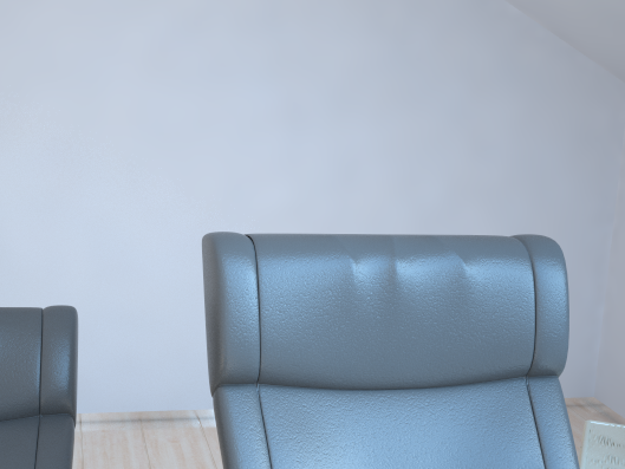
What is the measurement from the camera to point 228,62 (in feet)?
14.0

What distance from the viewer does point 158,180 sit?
14.1ft

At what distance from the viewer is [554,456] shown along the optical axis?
6.67 feet

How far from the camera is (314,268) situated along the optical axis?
2017 millimetres

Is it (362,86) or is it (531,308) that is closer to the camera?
(531,308)

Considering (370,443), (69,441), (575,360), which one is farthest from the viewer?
(575,360)

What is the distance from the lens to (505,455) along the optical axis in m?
2.03

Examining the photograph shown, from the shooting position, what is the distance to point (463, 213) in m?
4.63

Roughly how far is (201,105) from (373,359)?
2424 millimetres

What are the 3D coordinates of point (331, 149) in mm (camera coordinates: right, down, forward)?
(80, -358, 4438)

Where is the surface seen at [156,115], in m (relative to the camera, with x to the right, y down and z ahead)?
(-0.63, -0.48, 4.24)

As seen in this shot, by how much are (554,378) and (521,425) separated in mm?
139

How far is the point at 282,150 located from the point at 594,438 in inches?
73.4

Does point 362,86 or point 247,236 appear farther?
point 362,86

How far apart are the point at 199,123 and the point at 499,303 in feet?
7.94

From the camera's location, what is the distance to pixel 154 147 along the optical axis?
168 inches

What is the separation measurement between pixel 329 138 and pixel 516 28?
3.10 ft

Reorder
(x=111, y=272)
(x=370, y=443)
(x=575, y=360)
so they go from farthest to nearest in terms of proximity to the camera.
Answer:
(x=575, y=360)
(x=111, y=272)
(x=370, y=443)

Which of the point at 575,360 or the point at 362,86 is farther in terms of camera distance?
the point at 575,360

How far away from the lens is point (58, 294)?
429 centimetres

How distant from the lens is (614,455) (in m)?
3.00

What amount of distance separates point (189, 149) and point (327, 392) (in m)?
2.41

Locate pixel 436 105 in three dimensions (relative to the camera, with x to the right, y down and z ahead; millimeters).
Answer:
(532, -551, 4509)
